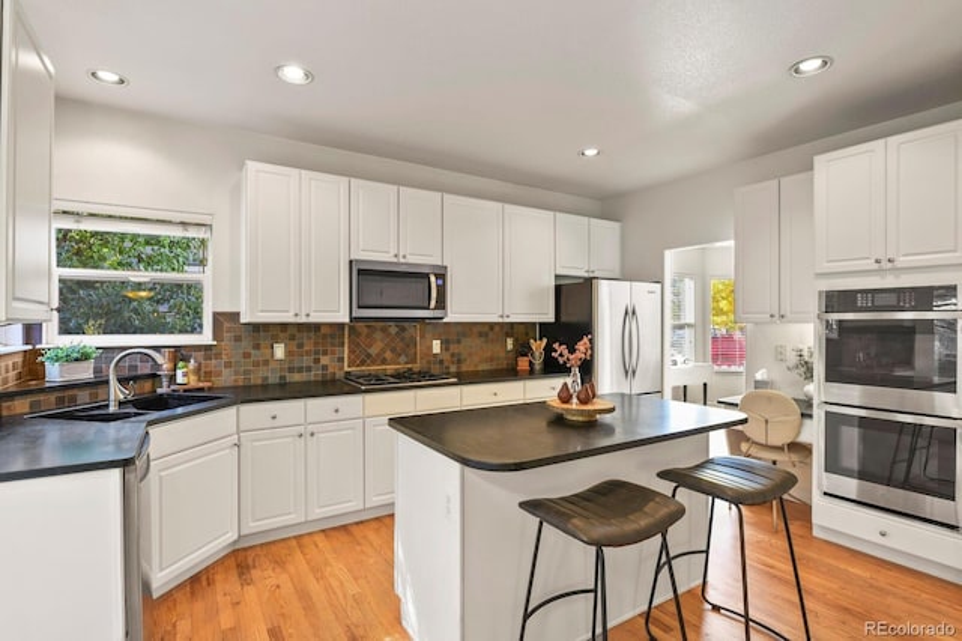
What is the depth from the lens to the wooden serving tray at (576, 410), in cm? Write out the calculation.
Edge pixels: (549, 408), (615, 408)
True size parallel to the image plane ≈ 29.5 cm
Size in pixels = 615 − 549 = 66 px
Focal length ≈ 490 px
Depth = focal length × true size / size in pixels = 490 × 29.5 / 66 = 219.0 cm
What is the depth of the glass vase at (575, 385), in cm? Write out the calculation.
Edge pixels: (573, 366), (576, 403)
True size parallel to the image plane ≈ 17.6 cm
Size in pixels = √((576 − 573)² + (403 − 366)²) = 37 px
Depth = focal length × true size / size in pixels = 490 × 17.6 / 37 = 233.1 cm
